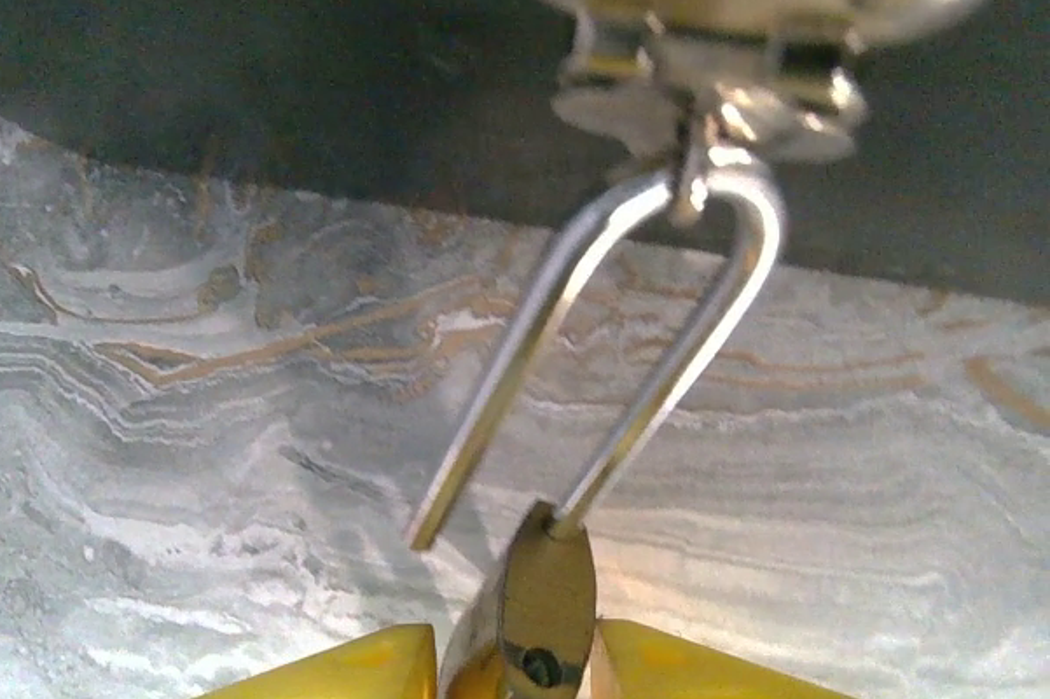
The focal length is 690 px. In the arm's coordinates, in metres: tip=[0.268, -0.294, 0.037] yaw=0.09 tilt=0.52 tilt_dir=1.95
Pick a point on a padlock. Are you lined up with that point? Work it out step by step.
Padlock: pixel (518, 663)
Where the gripper would land: (509, 661)
Gap right in the picture ≈ 0.003 m
Gap up in the picture ≈ 0.004 m
Picture right, in the arm's axes = (cos(yaw), sin(yaw)) = (cos(0.09), sin(0.09)) = (0.996, 0.090)
Picture up, in the arm's axes = (-sin(yaw), cos(yaw)) = (-0.090, 0.996)
Move = gap right × picture right + gap up × picture up = 0.003 × (0.996, 0.090) + 0.004 × (-0.090, 0.996) = (0.003, 0.004) m
Goal = tip + move = (0.268, -0.294) + (0.003, 0.004) = (0.271, -0.290) m
Distance to move = √(0.003² + 0.004²) = 0.005 m
Lined up (within 0.02 m)? 0.005 < 0.02, so yes
